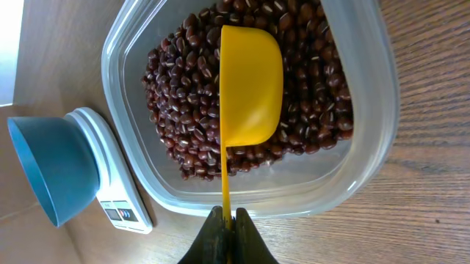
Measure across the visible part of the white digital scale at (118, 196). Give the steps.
Real size ~ 21.8 cm
Edges: (80, 107), (133, 231)
Size in the image = sqrt((133 - 80)**2 + (231 - 107)**2) = 135 px
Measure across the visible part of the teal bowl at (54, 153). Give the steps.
Real size ~ 14.1 cm
Edges: (37, 117), (80, 210)
Size in the image = sqrt((80 - 37)**2 + (210 - 117)**2) = 102 px
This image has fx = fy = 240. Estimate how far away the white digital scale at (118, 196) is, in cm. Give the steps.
Depth = focal length * real size / size in the image = 240 * 21.8 / 135 = 38.8 cm
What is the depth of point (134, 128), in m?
0.17
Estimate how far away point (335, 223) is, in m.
0.16
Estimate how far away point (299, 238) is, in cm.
18.7
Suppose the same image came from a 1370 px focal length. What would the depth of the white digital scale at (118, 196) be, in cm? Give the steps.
Depth = focal length * real size / size in the image = 1370 * 21.8 / 135 = 221.2 cm
